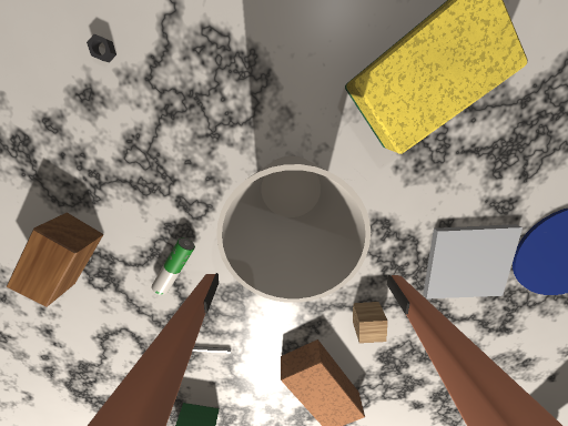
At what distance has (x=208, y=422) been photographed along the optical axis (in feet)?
1.16

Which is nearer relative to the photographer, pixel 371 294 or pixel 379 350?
pixel 371 294

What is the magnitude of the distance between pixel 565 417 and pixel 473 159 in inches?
16.57

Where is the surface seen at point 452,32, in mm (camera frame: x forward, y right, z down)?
(177, 112, -120)

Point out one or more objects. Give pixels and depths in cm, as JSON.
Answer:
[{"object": "sponge", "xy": [437, 71], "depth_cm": 18.5}, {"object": "cube", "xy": [369, 322], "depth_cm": 27.7}, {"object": "cup", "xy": [293, 232], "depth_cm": 23.8}, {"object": "nut", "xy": [94, 48], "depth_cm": 21.0}, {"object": "block", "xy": [53, 259], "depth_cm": 24.1}, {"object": "tile", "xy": [470, 261], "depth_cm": 27.4}]

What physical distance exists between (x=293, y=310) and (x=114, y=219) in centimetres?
21.4

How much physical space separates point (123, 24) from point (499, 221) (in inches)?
14.92

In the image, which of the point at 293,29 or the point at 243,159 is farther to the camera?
the point at 243,159

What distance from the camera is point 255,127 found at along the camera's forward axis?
23.6 centimetres

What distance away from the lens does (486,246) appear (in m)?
0.27

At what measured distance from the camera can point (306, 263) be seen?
0.650 ft

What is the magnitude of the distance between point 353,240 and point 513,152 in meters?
0.19

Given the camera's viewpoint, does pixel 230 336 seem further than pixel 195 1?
Yes

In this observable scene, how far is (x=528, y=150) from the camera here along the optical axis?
9.47 inches

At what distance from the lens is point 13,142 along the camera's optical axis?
243 mm

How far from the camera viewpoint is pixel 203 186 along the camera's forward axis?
0.840ft

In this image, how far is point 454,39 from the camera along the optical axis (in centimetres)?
17.8

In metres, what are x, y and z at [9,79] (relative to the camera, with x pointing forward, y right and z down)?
(0.224, -0.230, -0.112)
